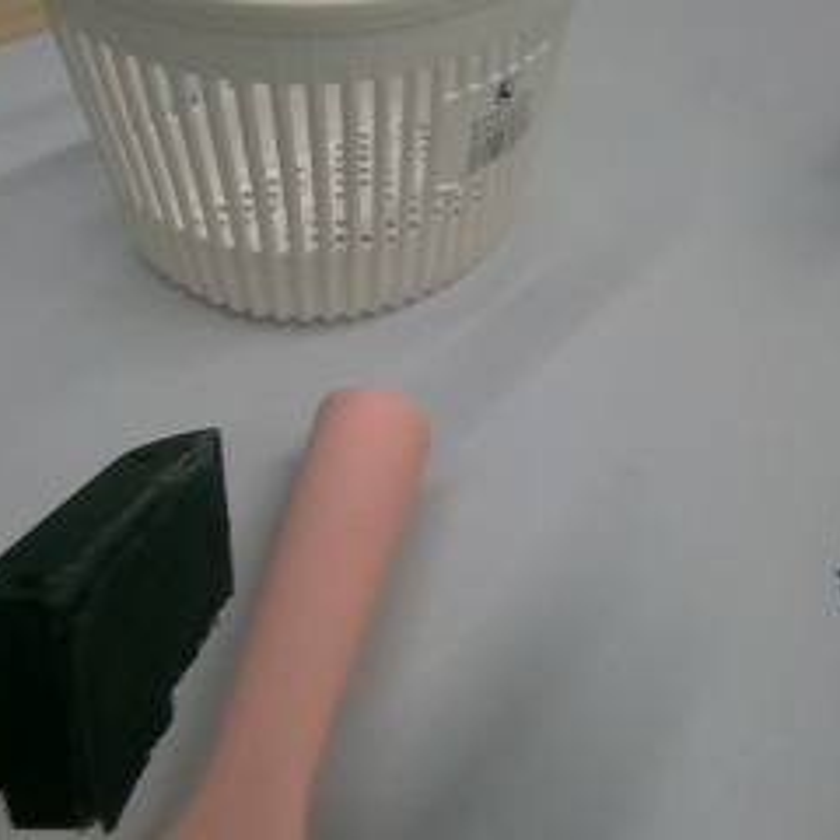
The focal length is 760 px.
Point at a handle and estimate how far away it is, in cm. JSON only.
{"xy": [337, 575], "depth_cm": 16.5}
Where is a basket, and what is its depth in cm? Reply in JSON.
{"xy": [309, 159], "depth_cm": 20.1}
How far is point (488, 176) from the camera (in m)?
0.23
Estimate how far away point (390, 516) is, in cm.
17.8
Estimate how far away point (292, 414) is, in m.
0.22
